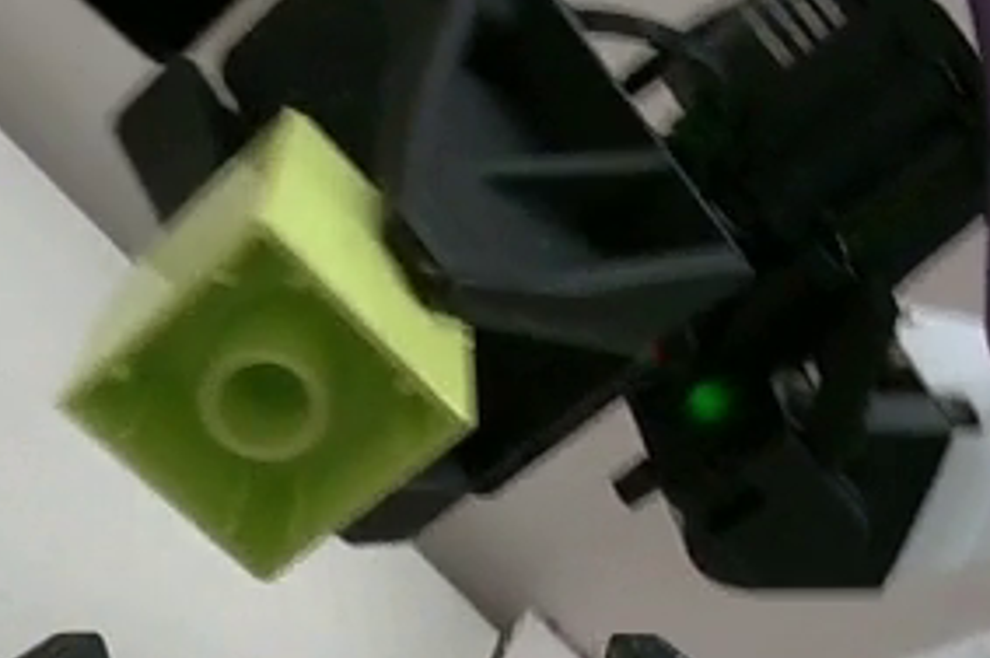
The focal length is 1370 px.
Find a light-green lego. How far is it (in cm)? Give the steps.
Location: (267, 372)
Endpoints: (156, 489), (388, 256)
Apparent size = √((388 − 156)² + (489 − 256)²) = 329 px
Actual size ≈ 3.7 cm
Depth = focal length × actual size ÷ apparent size = 1370 × 3.7 ÷ 329 = 15.4 cm
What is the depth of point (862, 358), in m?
0.322
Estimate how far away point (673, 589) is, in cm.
79.9
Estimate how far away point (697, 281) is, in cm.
21.4
